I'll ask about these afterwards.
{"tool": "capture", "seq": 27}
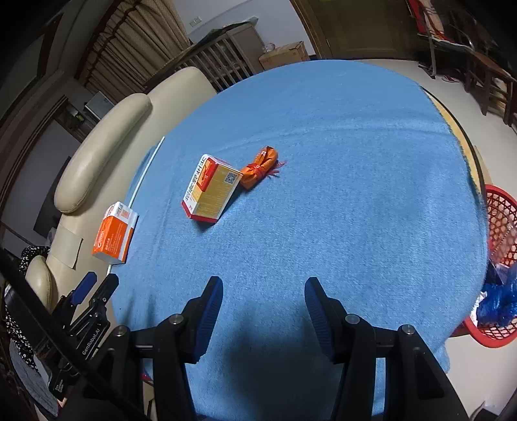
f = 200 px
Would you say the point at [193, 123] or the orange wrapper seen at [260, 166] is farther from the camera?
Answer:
point at [193, 123]
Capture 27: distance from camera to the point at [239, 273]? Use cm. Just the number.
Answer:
23.2
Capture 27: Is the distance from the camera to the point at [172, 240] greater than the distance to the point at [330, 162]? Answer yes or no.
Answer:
yes
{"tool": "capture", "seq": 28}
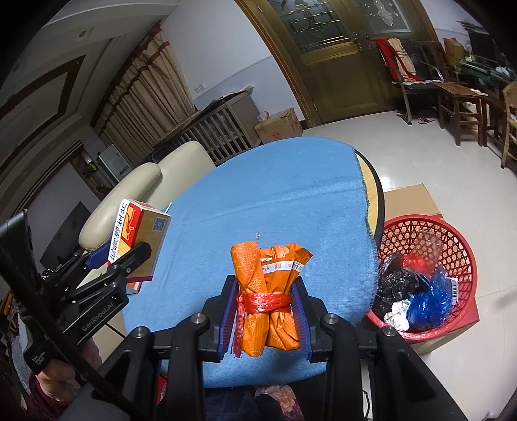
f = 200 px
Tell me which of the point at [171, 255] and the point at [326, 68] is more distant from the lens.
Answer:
point at [326, 68]
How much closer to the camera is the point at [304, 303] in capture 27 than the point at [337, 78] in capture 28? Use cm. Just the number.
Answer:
166.6
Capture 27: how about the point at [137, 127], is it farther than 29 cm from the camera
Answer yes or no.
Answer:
yes
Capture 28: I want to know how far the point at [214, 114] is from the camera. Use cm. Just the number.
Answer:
197.8
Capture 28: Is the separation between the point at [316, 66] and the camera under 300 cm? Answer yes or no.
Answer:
yes
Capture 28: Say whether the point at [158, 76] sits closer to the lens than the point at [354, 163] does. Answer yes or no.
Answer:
no
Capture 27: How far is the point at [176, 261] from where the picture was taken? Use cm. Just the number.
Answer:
29.3
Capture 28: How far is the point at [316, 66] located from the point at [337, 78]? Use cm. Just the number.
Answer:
31.0
